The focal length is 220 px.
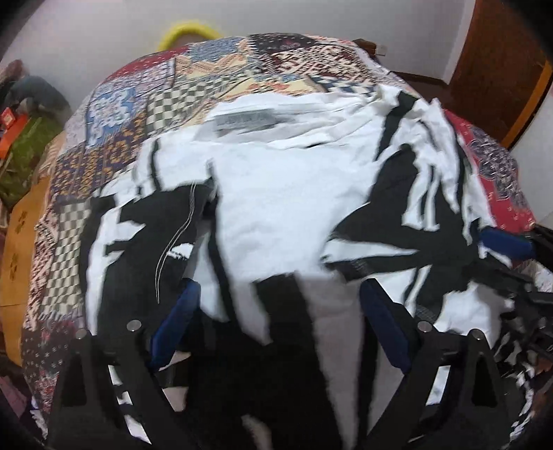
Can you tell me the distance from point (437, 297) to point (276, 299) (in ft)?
0.30

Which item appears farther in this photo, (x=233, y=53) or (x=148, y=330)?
(x=233, y=53)

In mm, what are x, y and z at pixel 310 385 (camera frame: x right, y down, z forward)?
(17, 79, 83)

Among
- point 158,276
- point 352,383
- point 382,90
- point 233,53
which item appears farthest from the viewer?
point 233,53

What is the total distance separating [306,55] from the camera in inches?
12.62

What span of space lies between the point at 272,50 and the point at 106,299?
1.550 ft

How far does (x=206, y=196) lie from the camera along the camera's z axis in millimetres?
122

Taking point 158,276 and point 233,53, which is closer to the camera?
point 158,276

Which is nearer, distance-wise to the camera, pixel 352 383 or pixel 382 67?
pixel 352 383

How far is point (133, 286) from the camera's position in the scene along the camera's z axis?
0.10m

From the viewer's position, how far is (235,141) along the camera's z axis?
0.14 m

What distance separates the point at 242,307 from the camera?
9.8 centimetres

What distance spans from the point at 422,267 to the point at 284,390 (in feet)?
0.32

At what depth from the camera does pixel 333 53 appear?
319 millimetres

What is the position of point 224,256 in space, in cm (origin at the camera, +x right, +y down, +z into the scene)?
(-2.6, 1.6, 10.5)

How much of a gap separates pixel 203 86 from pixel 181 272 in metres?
0.31

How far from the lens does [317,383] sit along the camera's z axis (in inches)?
3.31

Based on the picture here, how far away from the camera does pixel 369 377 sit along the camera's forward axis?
83mm

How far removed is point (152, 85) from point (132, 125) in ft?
0.36

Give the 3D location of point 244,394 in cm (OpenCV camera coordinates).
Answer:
(-1.6, 8.4, 8.1)

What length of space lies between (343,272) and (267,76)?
0.765 ft

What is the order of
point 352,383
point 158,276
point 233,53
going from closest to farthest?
point 352,383 → point 158,276 → point 233,53

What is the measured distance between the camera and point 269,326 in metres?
0.10
